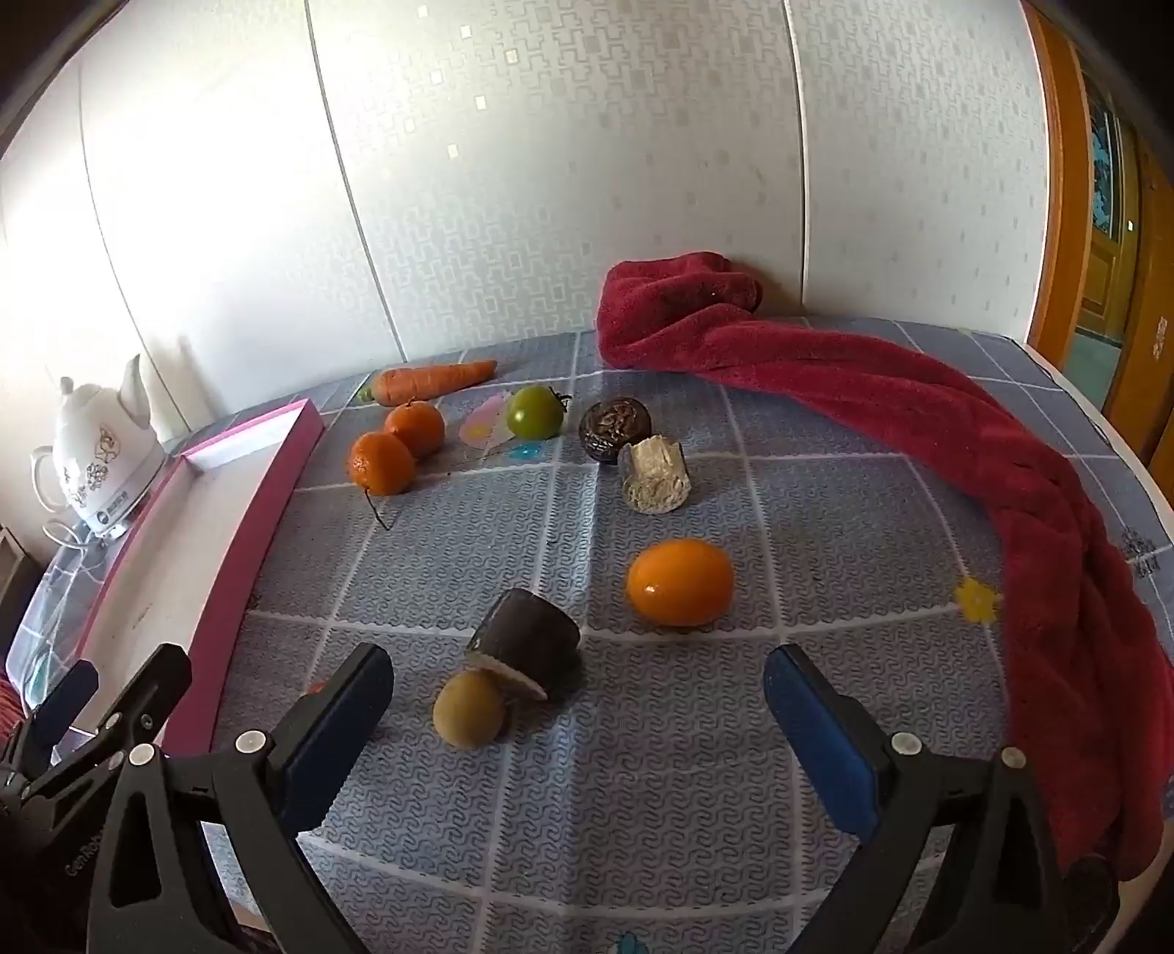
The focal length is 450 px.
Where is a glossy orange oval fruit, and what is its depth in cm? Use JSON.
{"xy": [682, 581], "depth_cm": 15.4}
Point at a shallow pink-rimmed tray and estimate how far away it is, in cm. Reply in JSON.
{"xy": [197, 568], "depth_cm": 24.2}
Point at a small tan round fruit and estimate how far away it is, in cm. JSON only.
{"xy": [470, 707], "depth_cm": 13.9}
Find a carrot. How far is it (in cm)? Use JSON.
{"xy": [397, 385], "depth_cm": 31.9}
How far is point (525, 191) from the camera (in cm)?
30.1
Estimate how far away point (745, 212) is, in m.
0.303
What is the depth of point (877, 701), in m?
0.131
